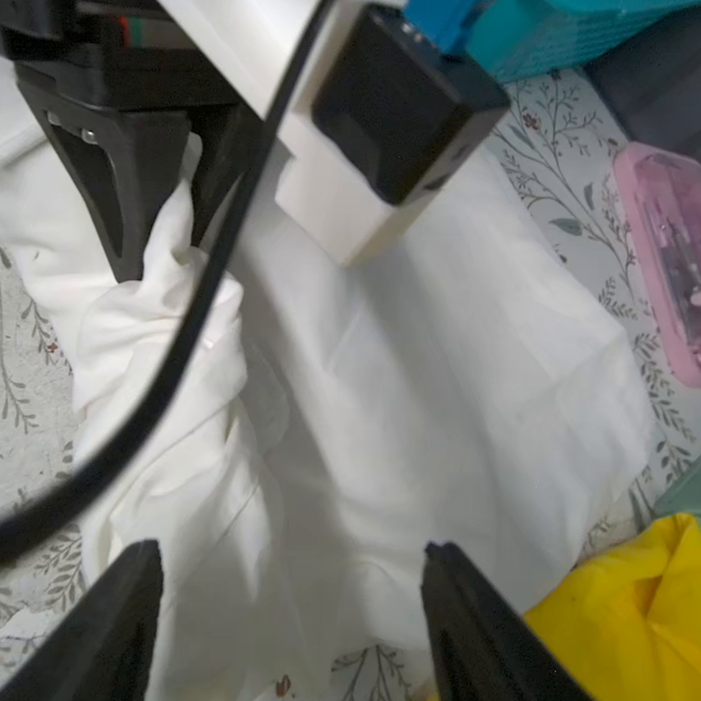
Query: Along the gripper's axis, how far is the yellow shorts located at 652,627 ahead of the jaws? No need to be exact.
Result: 87 mm
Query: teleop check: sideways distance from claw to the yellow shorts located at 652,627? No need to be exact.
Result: right: 191 mm
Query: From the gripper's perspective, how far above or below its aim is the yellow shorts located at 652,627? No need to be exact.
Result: down: 167 mm
